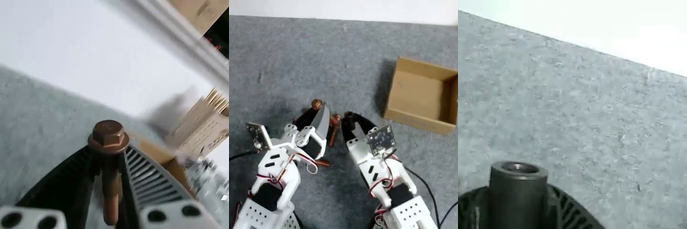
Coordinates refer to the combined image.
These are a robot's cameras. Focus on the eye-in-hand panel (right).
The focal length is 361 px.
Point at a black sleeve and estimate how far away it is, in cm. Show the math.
Location: (516, 218)
Endpoints: (489, 220), (542, 225)
Apparent size = sqrt((542 - 489)^2 + (225 - 220)^2) = 53 px
True size: about 1.8 cm
Depth = focal length * true size / apparent size = 361 * 1.8 / 53 = 12.3 cm
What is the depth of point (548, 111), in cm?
34.9
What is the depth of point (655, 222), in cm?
25.3
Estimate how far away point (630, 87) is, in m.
0.399
